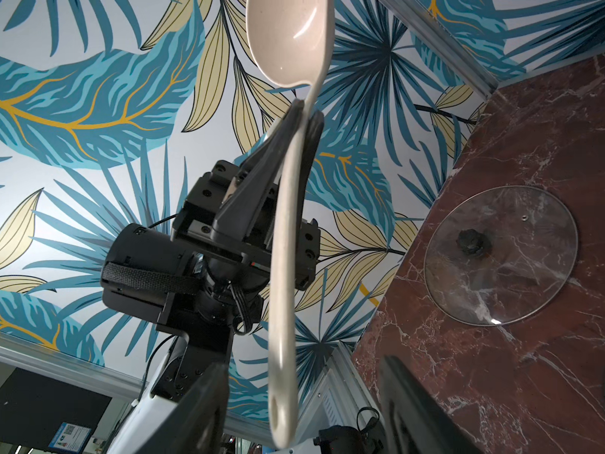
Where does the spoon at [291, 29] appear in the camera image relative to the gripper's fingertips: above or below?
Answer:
Above.
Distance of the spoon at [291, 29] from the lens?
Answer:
About 0.215 m.
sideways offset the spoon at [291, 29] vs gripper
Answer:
Left by 0.011 m.
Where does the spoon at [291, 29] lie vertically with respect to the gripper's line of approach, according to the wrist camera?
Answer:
Up by 0.128 m.
